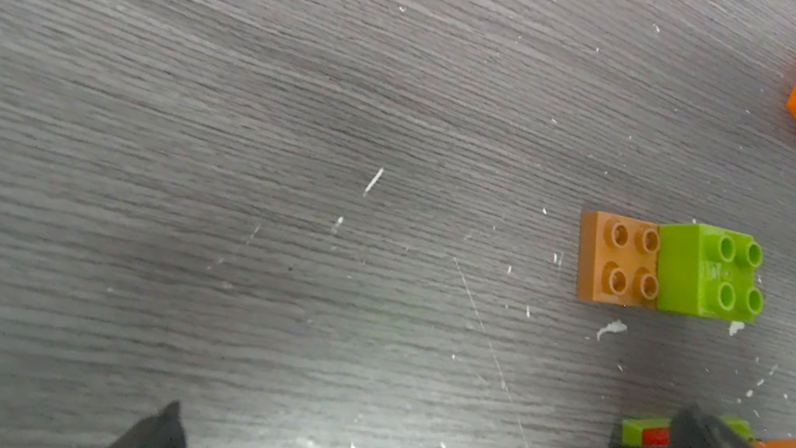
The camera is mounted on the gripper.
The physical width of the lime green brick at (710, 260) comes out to 3.7 centimeters.
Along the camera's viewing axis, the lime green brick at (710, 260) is 19.7 centimeters out.
